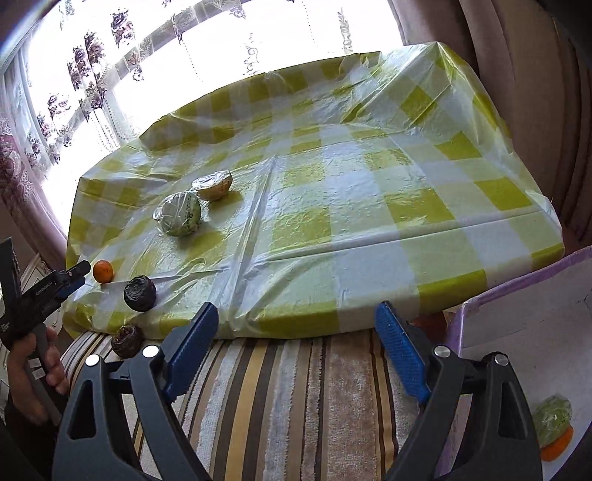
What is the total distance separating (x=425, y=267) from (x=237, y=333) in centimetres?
14.8

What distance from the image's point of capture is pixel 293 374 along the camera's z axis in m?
0.132

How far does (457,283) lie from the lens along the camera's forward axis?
0.128 meters

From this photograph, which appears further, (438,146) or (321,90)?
(321,90)

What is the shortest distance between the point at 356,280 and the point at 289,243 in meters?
0.074

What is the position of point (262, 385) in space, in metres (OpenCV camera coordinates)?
(-0.023, 0.091, 0.126)

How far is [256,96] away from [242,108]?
0.177ft

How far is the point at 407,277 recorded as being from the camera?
14.5cm

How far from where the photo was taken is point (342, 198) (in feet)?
0.763

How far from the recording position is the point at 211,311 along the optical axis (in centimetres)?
10.6

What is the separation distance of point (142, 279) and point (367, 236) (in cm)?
23.1

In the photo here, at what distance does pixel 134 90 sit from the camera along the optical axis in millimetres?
489

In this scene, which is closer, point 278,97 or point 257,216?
point 257,216

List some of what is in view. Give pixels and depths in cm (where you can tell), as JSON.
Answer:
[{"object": "orange", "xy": [557, 446]}, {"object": "striped cloth", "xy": [296, 400], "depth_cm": 11.5}, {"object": "wrapped green fruit", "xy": [553, 420]}, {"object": "purple box", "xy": [518, 326]}, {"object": "table", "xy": [140, 293], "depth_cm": 19.1}]

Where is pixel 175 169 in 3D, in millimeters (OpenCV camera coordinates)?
(-329, -205, 527)

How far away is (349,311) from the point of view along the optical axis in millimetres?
145

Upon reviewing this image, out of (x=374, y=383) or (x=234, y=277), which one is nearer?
(x=374, y=383)

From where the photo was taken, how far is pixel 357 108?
403mm
